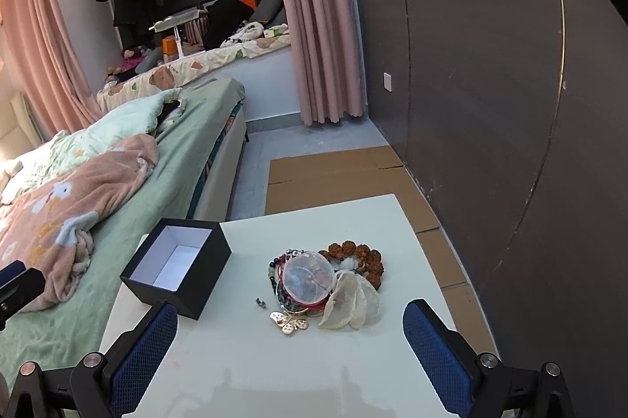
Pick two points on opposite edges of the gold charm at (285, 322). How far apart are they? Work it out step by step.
Physical size ≈ 3.7 cm
Edge pixels: (273, 320), (306, 327)
Apparent size = √((306 - 273)² + (327 - 320)²) = 34 px
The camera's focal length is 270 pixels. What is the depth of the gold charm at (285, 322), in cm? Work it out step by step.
Depth = focal length · physical size / apparent size = 270 · 3.7 / 34 = 29.4 cm
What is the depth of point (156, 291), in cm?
28.2
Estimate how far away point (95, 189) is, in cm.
52.7
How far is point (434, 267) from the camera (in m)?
0.79
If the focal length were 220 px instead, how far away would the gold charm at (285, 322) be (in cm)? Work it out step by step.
Depth = focal length · physical size / apparent size = 220 · 3.7 / 34 = 23.9 cm
